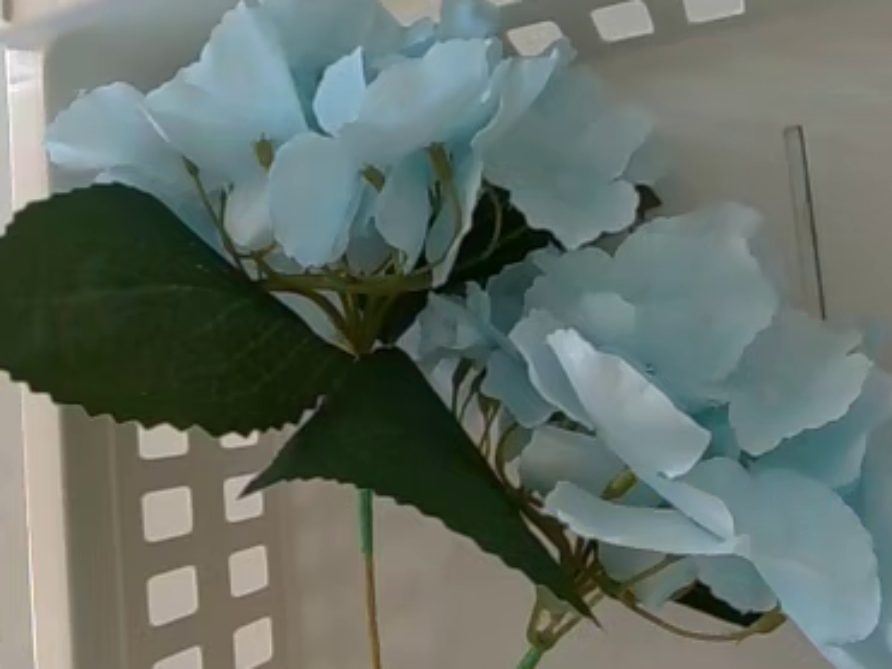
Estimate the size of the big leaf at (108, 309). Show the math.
Physical size ≈ 8.0 cm
Edges: (6, 234), (270, 428)
Apparent size = √((270 - 6)² + (428 - 234)²) = 328 px
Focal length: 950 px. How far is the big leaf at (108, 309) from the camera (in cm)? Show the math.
Distance from the camera = focal length · physical size / apparent size = 950 · 8.0 / 328 = 23.2 cm
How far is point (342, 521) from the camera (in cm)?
33.4
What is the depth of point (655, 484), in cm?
18.9
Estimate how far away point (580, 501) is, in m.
0.190
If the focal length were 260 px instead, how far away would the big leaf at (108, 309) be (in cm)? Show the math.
Distance from the camera = focal length · physical size / apparent size = 260 · 8.0 / 328 = 6.3 cm
